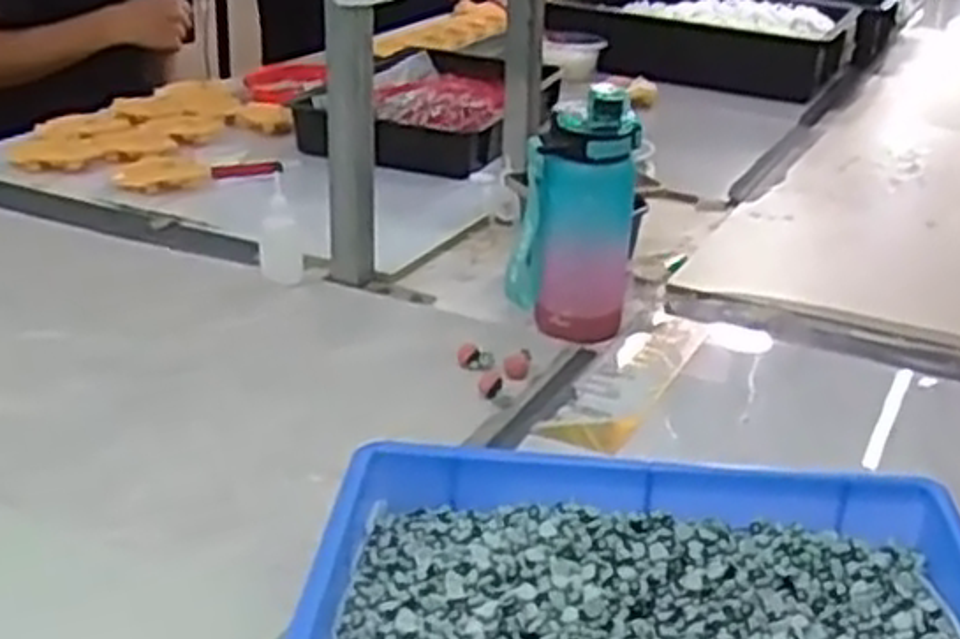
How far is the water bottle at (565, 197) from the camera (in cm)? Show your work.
Edge pixels: (599, 82), (558, 339)
Physical size ~ 22.2 cm
Size in the image = sqrt((599 - 558)**2 + (339 - 82)**2) = 260 px
Focal length ~ 1150 px
Depth = focal length * physical size / size in the image = 1150 * 22.2 / 260 = 98.2 cm
